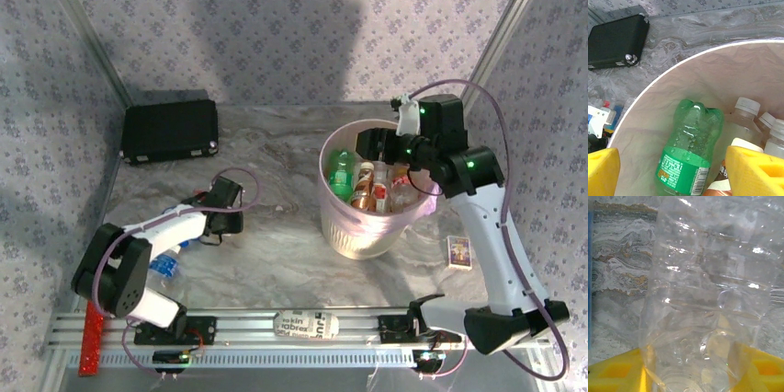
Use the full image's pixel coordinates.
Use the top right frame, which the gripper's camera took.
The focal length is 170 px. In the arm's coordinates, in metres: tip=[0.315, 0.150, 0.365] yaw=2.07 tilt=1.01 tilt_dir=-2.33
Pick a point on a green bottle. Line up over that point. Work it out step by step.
Green bottle: at (690, 151)
Spot straight below the gripper: (746, 174)
Offset right in the image ≈ -0.029 m
Offset up in the image ≈ 0.018 m
Image right, in the arm's axes = (cos(yaw), sin(yaw)) = (cos(2.07), sin(2.07)) = (-0.479, 0.878)
Image up, in the arm's axes = (-sin(yaw), cos(yaw)) = (-0.878, -0.479)
Move = offset right × image right + offset up × image up = -0.029 × (-0.479, 0.878) + 0.018 × (-0.878, -0.479) = (-0.002, -0.034) m
Goal = tip + move = (0.315, 0.150) + (-0.002, -0.034) = (0.313, 0.116) m
Length of the move = √((-0.002)² + (-0.034)²) = 0.034 m
Lined up before moving (within 0.02 m)? 0.034 ≥ 0.02, so no
